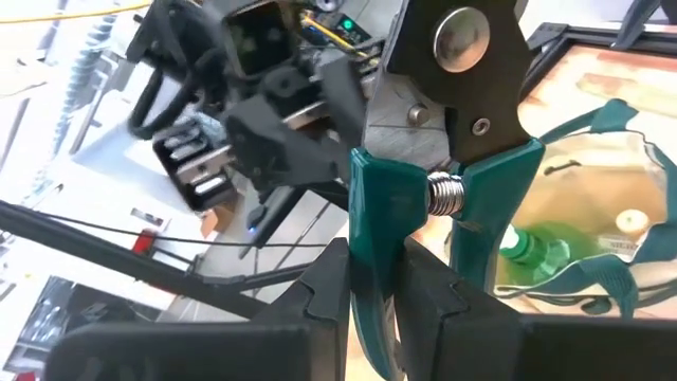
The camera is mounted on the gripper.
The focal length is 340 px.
<question>What's the range from the camera to the green spray bottle seen at [534, 256]? Roughly is fine.</question>
<answer>The green spray bottle seen at [534, 256] appears at a camera distance of 33cm.</answer>
<question>The shears seen at [372, 228] are less than 20cm from camera, true?</question>
<answer>Yes</answer>
<question>For this photo, is the point at [480, 228] or the point at [322, 234] closer to the camera?</question>
<answer>The nearer to the camera, of the point at [480, 228] and the point at [322, 234], is the point at [480, 228].</answer>
<question>Give me the depth of the point at [456, 29]. Roughly is fine.</question>
<answer>As far as I can tell, the point at [456, 29] is 7cm from the camera.</answer>
<question>camera to the point at [517, 162] distance pls
Roughly is fine.</question>
<answer>The photo places the point at [517, 162] at a depth of 9cm.</answer>
<question>Which is the more distant of the point at [442, 322] and the point at [361, 285]?</question>
<answer>Between the point at [442, 322] and the point at [361, 285], the one lying at greater depth is the point at [361, 285].</answer>
<question>Kindly provide the distance between the point at [322, 234] and the shears seen at [372, 228]. Roughly is fine.</question>
<answer>The Euclidean distance from the point at [322, 234] to the shears seen at [372, 228] measures 281cm.</answer>
